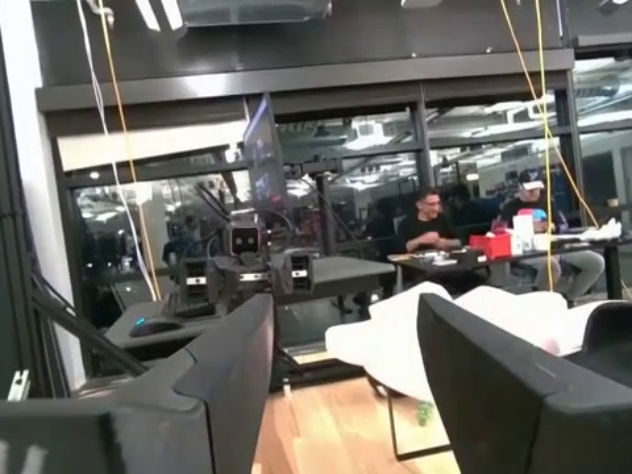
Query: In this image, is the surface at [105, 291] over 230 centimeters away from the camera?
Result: Yes
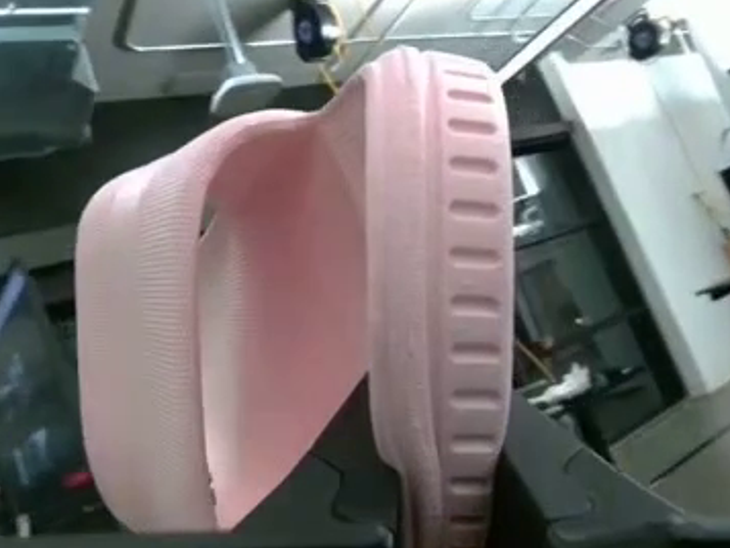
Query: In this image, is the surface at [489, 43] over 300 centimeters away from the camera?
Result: Yes
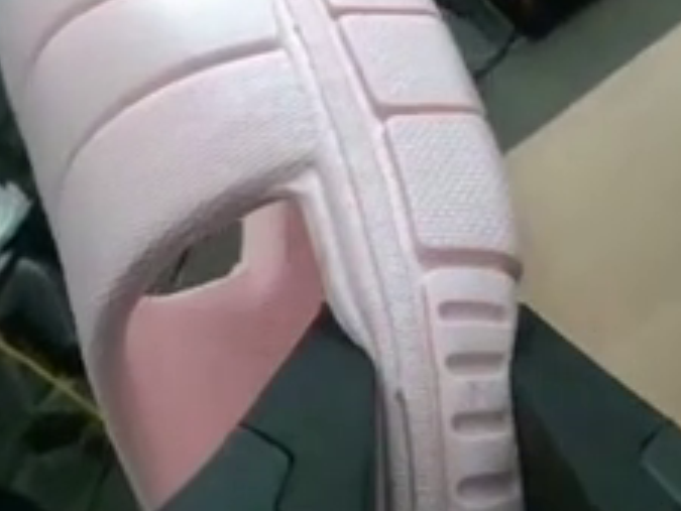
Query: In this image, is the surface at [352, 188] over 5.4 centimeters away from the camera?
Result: Yes
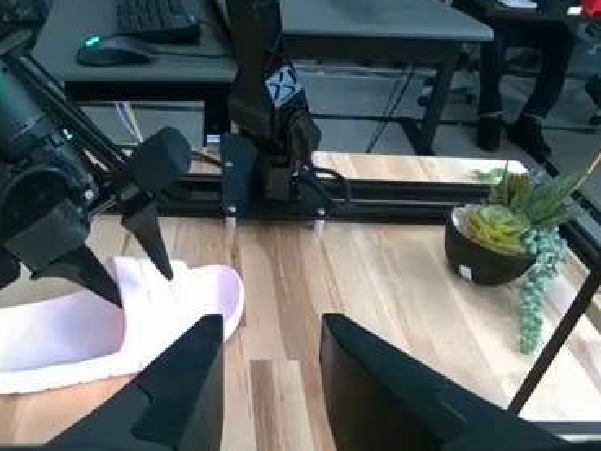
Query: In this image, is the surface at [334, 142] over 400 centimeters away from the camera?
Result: No
